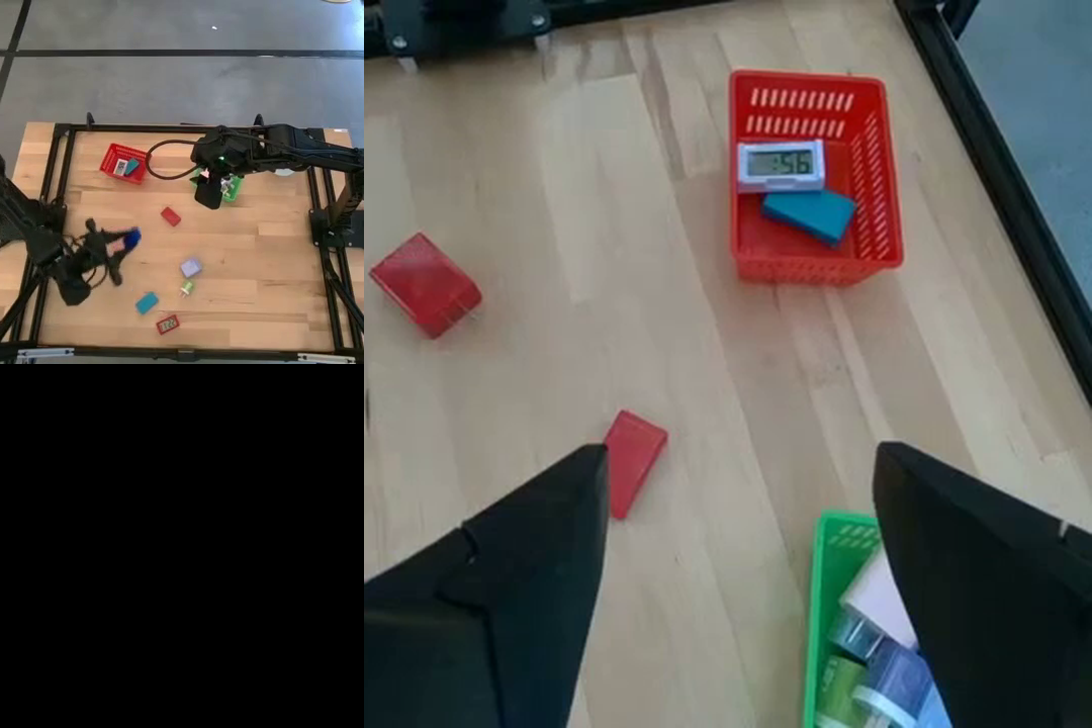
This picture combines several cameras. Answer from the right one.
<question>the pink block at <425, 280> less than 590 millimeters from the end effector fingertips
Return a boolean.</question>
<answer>True</answer>
